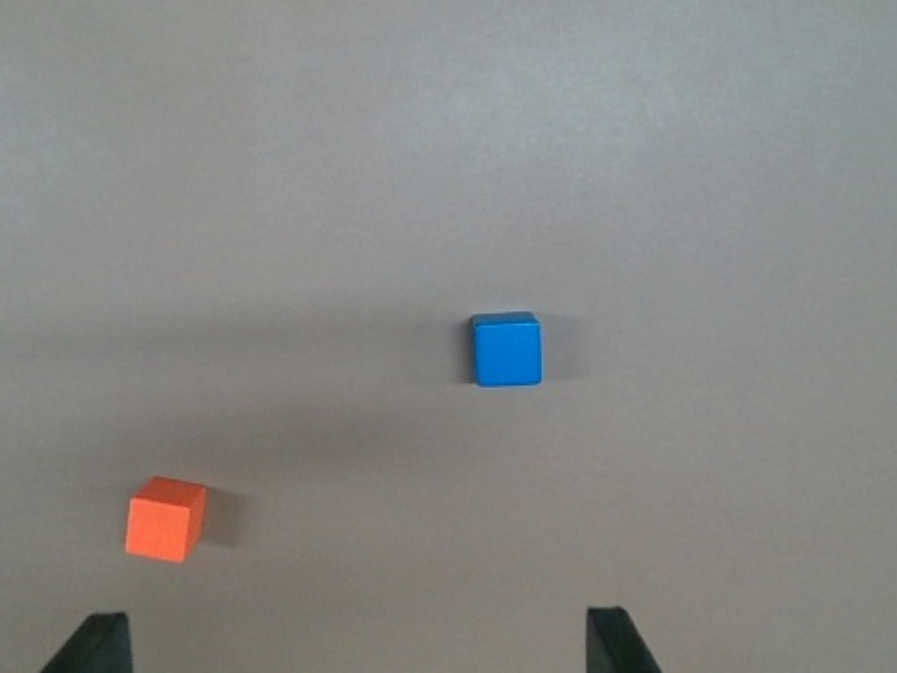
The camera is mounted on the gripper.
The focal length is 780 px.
Between the orange-red cube seen at 168,512 and the blue block seen at 506,338, which has the smaller pixel column number, counting from the image's left edge: the blue block seen at 506,338 or the orange-red cube seen at 168,512?
the orange-red cube
If the camera image were flipped horizontally, on which side of the blue block seen at 506,338 would the orange-red cube seen at 168,512 appear, left or right?
right
